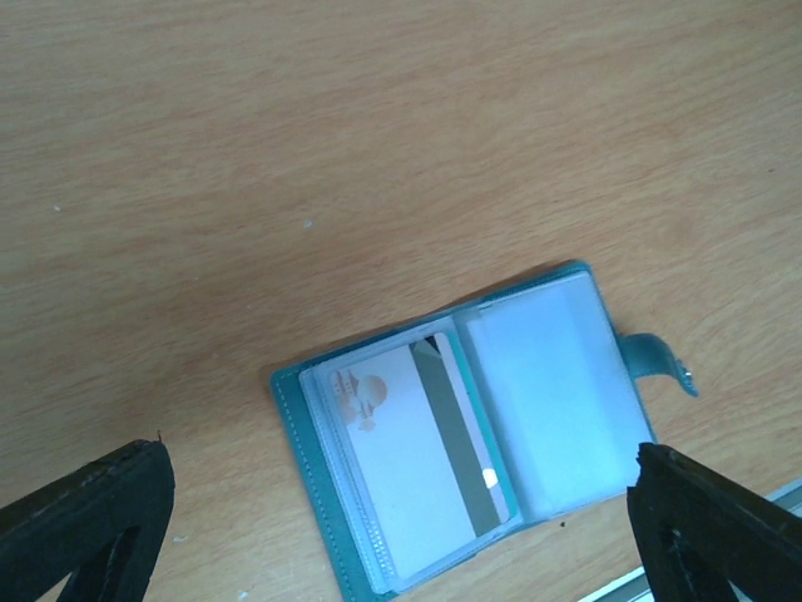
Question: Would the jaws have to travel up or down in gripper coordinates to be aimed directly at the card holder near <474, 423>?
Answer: Down

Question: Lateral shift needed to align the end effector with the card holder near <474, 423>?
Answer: 3.1 centimeters right

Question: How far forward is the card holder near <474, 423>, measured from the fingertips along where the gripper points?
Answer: About 9.3 centimeters

